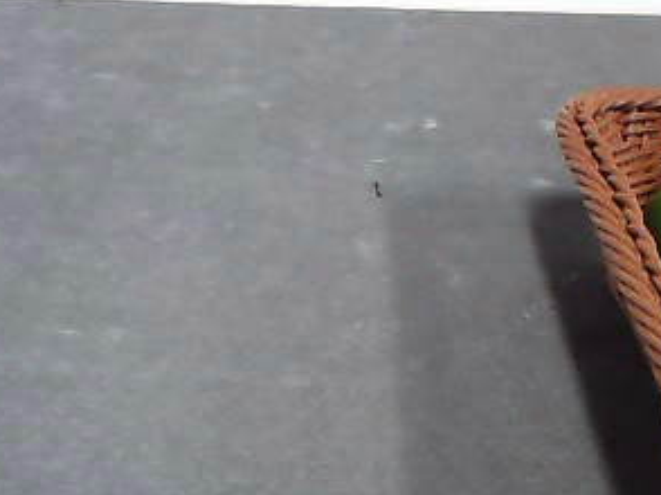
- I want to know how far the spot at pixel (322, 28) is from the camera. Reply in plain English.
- Looking through the camera, the spot at pixel (322, 28) is about 71.6 cm away.
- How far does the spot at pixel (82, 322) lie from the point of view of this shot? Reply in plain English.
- The camera sees the spot at pixel (82, 322) at a depth of 38.4 cm.
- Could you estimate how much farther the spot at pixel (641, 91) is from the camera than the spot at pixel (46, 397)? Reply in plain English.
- Along the optical axis, the spot at pixel (641, 91) is offset behind the spot at pixel (46, 397) by 8.9 cm.
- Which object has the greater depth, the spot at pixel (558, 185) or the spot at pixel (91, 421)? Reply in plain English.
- Comparing how far the spot at pixel (558, 185) and the spot at pixel (91, 421) are from the camera, the farther is the spot at pixel (558, 185).
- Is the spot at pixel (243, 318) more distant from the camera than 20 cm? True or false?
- True
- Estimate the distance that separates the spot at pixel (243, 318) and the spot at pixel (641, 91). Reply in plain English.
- Measured point to point, the spot at pixel (243, 318) and the spot at pixel (641, 91) are 19.0 cm apart.
